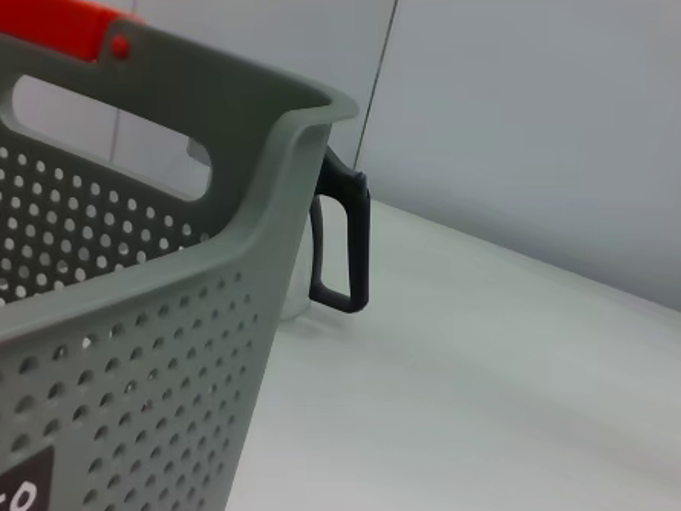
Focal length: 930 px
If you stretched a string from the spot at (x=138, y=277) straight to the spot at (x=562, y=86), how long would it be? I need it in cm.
Around 74.6 centimetres, point to point.
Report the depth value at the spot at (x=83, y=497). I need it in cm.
Roughly 25.2 centimetres from the viewpoint.
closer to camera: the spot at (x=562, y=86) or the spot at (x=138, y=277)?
The spot at (x=138, y=277), I think.
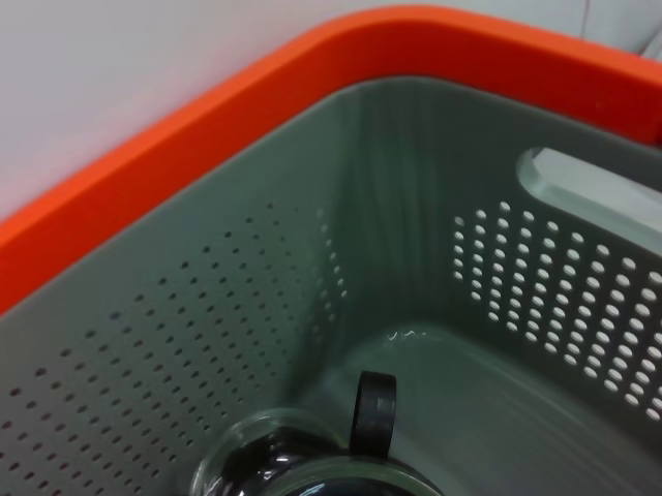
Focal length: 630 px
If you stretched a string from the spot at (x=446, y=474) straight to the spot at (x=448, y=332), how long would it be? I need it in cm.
Around 7.6 centimetres, point to point.
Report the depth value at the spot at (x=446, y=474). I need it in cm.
Roughly 30.5 centimetres from the viewpoint.
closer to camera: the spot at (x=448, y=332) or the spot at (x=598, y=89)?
The spot at (x=598, y=89), I think.
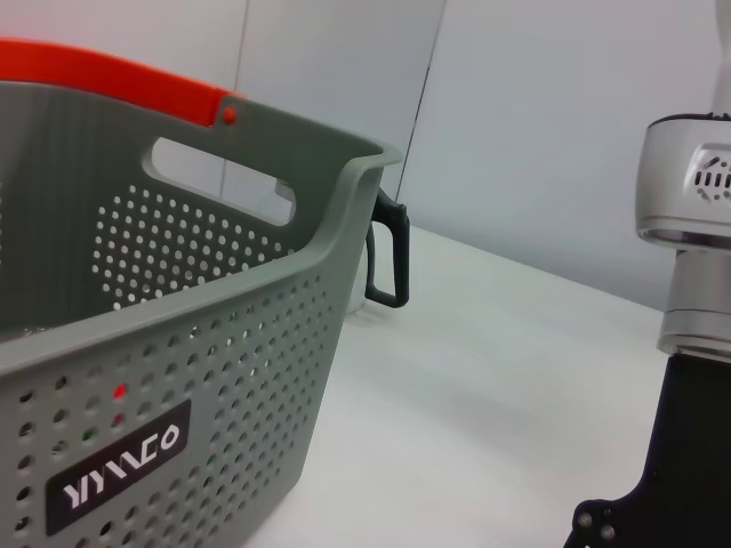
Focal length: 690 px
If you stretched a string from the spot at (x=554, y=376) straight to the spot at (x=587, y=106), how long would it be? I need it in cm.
Around 42.1 centimetres, point to point.
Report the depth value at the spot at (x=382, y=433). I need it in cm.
Roughly 46.4 centimetres from the viewpoint.
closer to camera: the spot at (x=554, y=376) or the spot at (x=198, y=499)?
The spot at (x=198, y=499), I think.
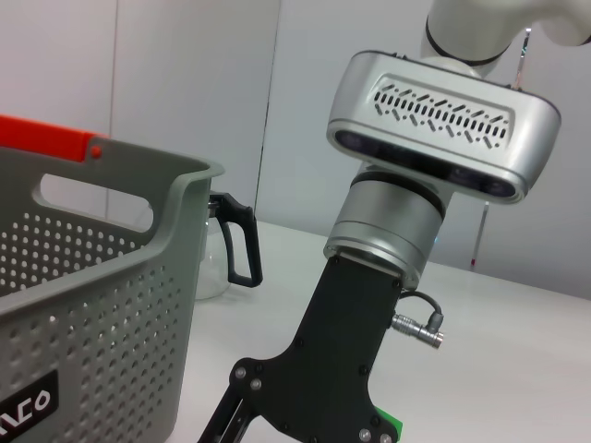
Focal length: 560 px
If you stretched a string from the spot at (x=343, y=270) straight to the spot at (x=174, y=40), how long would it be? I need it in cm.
Around 51.4 centimetres, point to point.
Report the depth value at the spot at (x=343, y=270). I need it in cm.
Roughly 29.8 centimetres from the viewpoint.
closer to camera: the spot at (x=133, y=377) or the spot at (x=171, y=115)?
The spot at (x=133, y=377), I think.
